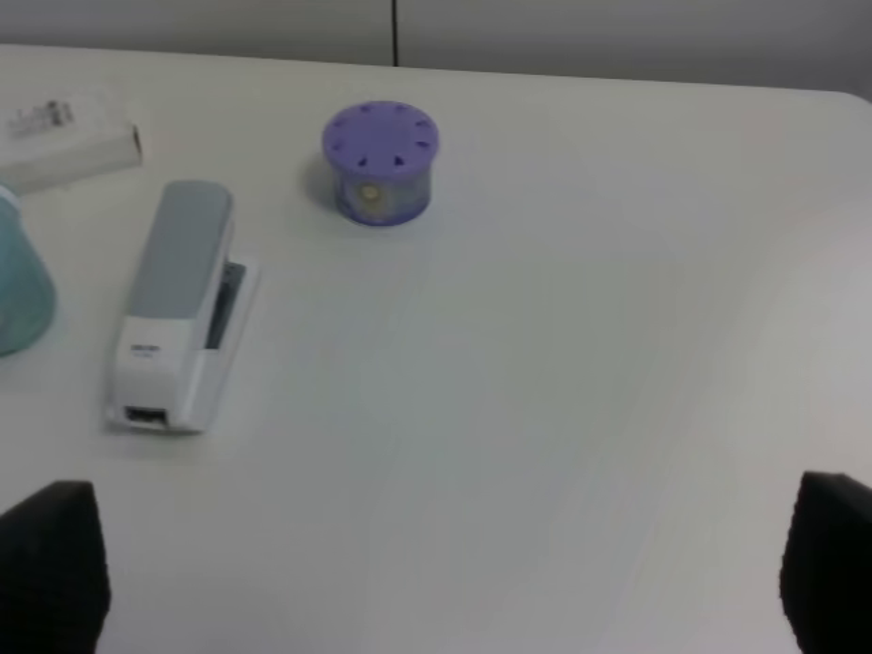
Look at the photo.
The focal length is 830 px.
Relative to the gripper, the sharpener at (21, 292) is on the left.
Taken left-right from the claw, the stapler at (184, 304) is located 0.119 m to the left.
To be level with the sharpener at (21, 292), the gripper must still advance 0.341 m.
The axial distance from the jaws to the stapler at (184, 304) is 0.288 m.
